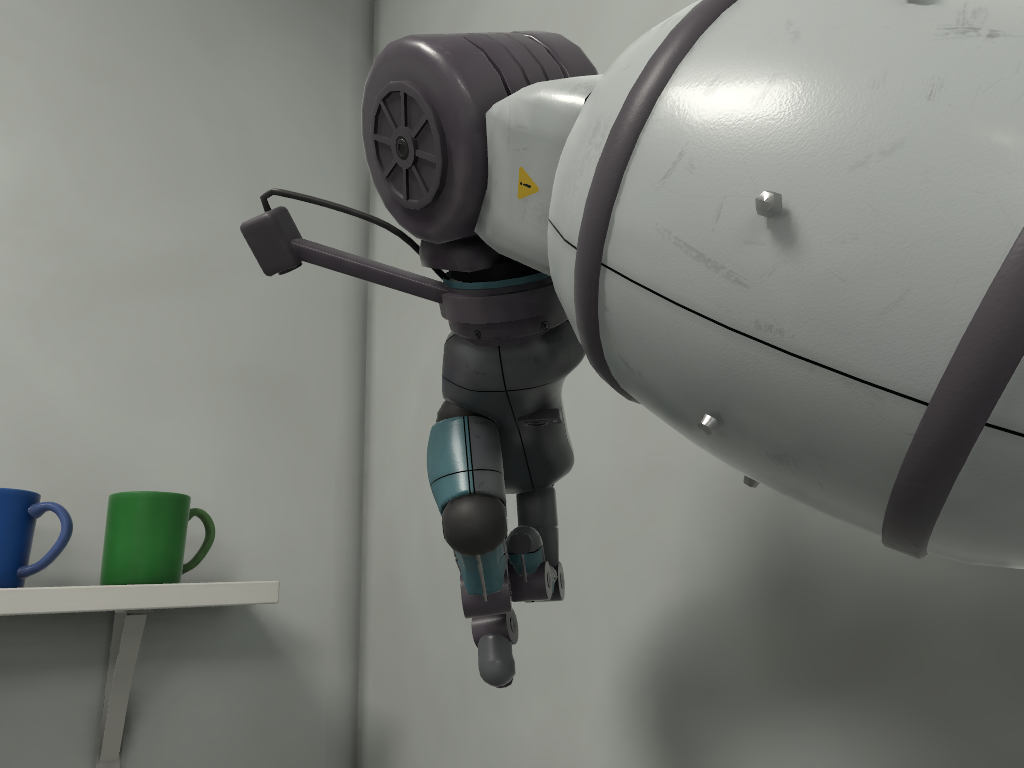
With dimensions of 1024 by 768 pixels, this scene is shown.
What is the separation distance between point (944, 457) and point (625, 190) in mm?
93

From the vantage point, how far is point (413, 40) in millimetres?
253

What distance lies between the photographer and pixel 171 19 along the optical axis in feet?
3.439

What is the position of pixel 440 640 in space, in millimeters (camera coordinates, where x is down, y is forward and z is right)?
(279, 741, -78)

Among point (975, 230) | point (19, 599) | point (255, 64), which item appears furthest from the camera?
point (255, 64)

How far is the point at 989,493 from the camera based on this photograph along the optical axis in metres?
0.135

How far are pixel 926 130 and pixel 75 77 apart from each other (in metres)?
1.135

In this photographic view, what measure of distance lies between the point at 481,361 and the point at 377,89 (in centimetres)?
12.1

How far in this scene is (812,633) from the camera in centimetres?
37.2

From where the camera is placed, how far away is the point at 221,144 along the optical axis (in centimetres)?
103.6

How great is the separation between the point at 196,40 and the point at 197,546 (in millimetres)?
773

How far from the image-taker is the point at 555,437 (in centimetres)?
36.0

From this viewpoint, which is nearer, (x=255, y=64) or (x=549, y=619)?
(x=549, y=619)

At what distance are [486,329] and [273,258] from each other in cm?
9.8

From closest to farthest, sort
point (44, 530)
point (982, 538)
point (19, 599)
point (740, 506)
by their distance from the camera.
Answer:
point (982, 538)
point (740, 506)
point (19, 599)
point (44, 530)

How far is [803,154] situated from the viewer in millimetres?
141

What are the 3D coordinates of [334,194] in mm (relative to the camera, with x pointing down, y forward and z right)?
(-311, 1116, -291)

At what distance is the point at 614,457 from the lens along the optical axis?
0.530 metres

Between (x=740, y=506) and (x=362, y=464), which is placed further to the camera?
(x=362, y=464)

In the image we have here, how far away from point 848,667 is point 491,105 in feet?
1.067

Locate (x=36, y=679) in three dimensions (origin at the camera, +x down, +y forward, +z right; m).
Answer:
(0.327, 0.752, -0.526)

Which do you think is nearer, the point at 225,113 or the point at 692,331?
the point at 692,331

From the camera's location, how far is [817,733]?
0.362m
